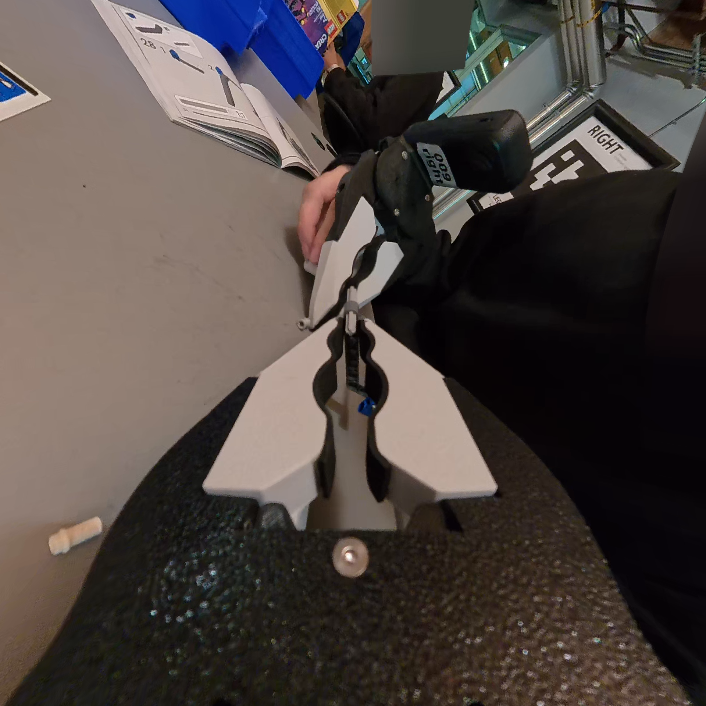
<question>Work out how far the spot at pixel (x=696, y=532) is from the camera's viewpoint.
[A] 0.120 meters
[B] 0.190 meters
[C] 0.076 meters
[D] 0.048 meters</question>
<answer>[B]</answer>
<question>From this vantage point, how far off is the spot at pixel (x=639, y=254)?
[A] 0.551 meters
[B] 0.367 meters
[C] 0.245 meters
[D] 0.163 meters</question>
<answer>[C]</answer>
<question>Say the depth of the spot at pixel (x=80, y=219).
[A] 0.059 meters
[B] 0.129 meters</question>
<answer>[B]</answer>
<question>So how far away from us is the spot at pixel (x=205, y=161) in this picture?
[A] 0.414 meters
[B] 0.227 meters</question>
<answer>[B]</answer>
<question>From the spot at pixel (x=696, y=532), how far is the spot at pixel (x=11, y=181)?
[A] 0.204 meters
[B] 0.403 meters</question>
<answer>[B]</answer>
